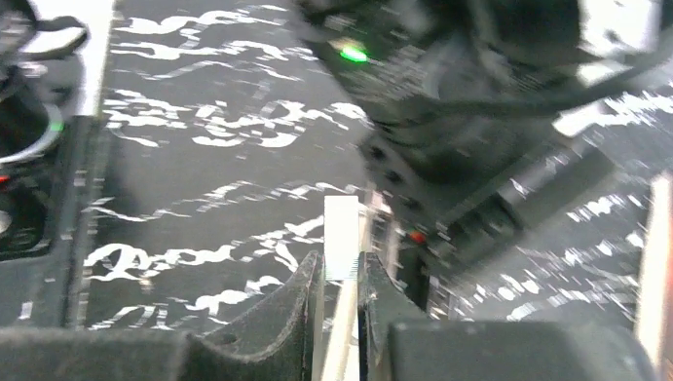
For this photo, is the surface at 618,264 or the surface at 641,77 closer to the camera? surface at 641,77
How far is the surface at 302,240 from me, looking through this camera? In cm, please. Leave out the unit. 31.0
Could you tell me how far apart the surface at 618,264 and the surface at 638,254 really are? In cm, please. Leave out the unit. 2.4
